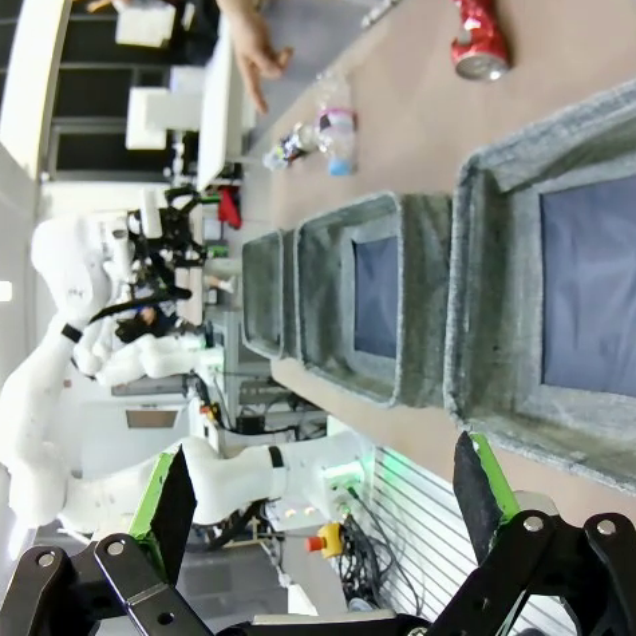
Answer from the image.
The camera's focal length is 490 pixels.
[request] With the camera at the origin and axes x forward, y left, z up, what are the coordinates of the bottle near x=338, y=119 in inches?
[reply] [26.8, -1.8, 12.1]
